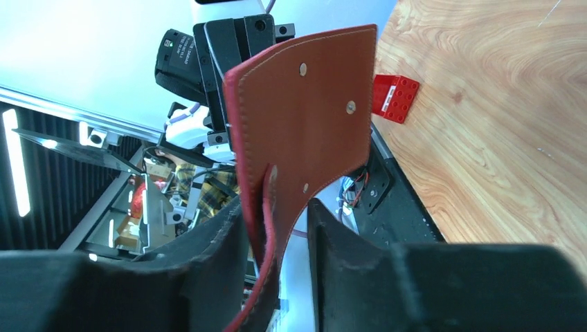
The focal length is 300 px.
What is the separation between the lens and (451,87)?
0.356 metres

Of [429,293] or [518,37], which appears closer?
[429,293]

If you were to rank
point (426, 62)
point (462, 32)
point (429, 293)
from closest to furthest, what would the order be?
point (429, 293) < point (462, 32) < point (426, 62)

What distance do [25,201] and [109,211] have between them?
1302 millimetres

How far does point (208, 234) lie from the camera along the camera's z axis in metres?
0.091

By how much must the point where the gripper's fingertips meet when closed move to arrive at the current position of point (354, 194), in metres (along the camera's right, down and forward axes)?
(0.117, 0.034, 0.363)

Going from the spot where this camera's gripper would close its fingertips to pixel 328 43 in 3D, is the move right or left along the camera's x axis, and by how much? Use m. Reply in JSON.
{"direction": "right", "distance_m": 0.022}

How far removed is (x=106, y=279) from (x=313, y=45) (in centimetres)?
10.9

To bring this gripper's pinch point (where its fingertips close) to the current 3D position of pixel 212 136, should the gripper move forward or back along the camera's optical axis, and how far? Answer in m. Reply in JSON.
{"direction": "forward", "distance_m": 0.106}

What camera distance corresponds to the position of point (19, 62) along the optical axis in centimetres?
71.3

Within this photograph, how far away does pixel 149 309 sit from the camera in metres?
0.054

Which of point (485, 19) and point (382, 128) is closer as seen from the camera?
point (485, 19)

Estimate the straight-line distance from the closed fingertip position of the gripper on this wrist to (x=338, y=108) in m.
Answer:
0.054

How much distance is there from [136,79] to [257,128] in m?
0.761

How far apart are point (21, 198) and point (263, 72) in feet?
13.204

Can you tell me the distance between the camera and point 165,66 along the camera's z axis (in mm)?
289

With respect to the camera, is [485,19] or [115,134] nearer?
[485,19]

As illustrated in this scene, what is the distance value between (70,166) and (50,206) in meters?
0.517

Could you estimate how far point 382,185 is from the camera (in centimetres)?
43.4

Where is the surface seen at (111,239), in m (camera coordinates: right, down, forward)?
(-2.567, 1.083, 4.231)

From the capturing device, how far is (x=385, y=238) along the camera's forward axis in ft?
1.297

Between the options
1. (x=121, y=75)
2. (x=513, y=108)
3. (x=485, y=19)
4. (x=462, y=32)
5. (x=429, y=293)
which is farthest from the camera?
(x=121, y=75)

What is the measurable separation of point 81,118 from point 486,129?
89.5cm

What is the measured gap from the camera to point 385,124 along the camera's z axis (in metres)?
0.493

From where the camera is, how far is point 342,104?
0.478 feet

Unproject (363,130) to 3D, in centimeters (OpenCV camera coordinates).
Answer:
(4.1, -1.9, 16.5)

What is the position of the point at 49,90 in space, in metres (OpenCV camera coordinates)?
(-0.618, -0.188, 0.753)
